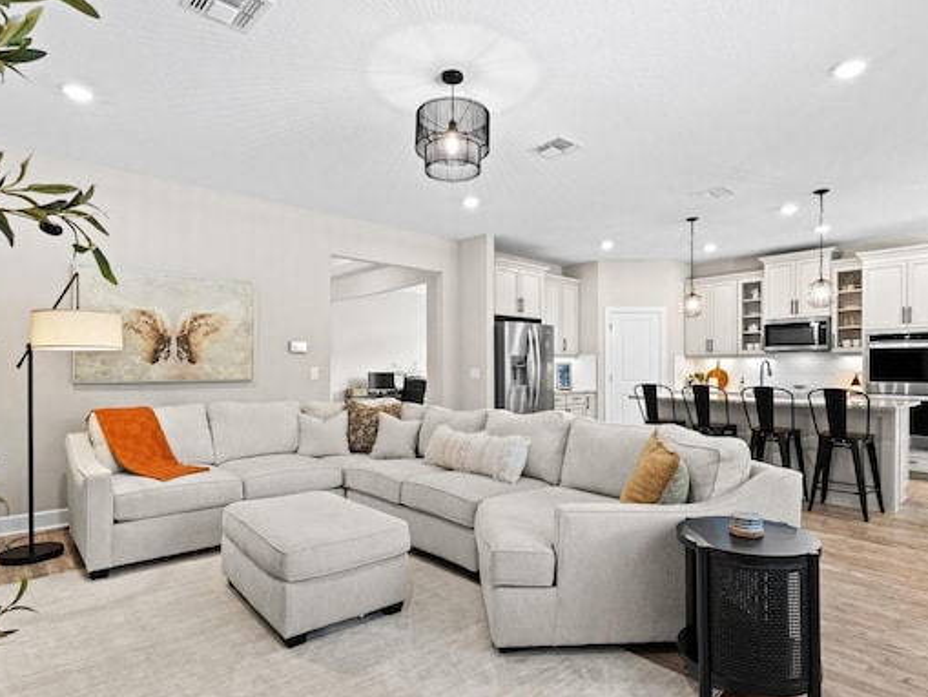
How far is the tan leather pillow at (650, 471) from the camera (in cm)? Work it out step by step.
Edges: (657, 432), (624, 503)
Actual size ≈ 36.0 cm
Apparent size = √((657 − 624)² + (503 − 432)²) = 78 px
Focal length ≈ 590 px
Depth = focal length × actual size / apparent size = 590 × 36.0 / 78 = 272.3 cm
